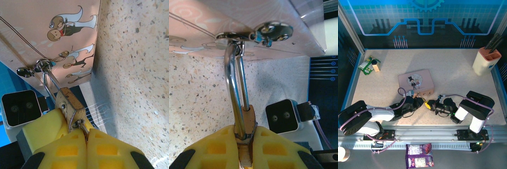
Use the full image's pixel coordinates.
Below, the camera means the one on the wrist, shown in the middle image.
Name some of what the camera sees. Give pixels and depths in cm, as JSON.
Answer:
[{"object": "small brass padlock", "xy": [250, 116], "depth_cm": 8.7}]

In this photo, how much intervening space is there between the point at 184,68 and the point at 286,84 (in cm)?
28.6

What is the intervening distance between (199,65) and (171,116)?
5.1 centimetres

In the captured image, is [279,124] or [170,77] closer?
[170,77]

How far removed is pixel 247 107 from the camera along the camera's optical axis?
0.295 feet

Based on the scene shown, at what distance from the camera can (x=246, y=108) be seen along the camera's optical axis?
3.54 inches

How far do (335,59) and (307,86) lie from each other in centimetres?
19.8

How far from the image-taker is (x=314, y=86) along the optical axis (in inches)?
26.78

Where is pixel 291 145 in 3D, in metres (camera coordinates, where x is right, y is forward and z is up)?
(0.019, 0.068, -0.030)

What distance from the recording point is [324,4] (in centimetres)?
68.2

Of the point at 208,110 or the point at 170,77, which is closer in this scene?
the point at 170,77

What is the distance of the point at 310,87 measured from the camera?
688 mm

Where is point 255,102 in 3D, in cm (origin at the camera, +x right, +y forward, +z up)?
(0.3, 22.6, -2.9)

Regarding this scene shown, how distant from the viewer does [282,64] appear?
330mm

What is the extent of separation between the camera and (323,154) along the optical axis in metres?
0.152

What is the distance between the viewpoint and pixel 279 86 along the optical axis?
1.046 ft

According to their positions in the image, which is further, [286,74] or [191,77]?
[286,74]

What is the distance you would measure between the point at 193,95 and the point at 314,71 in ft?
2.208
